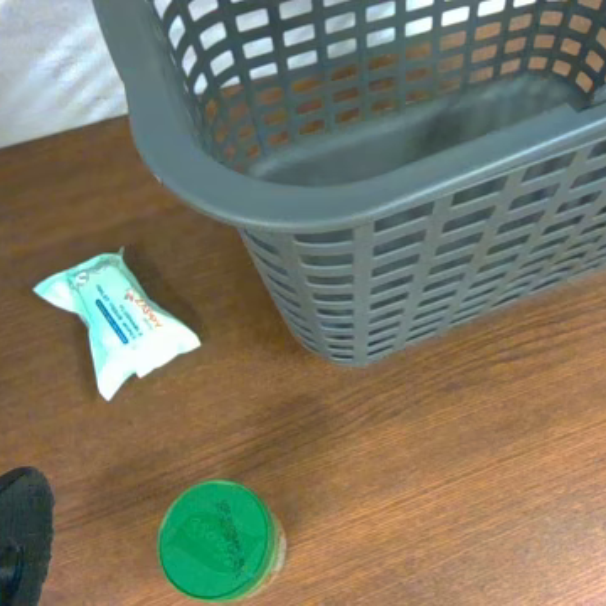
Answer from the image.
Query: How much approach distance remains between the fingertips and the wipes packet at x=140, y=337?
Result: 31.2 centimeters.
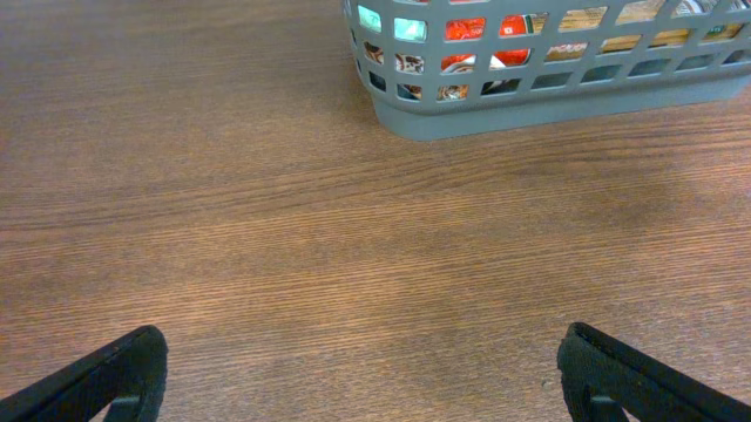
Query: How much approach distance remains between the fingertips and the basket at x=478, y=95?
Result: 19.7 centimeters.
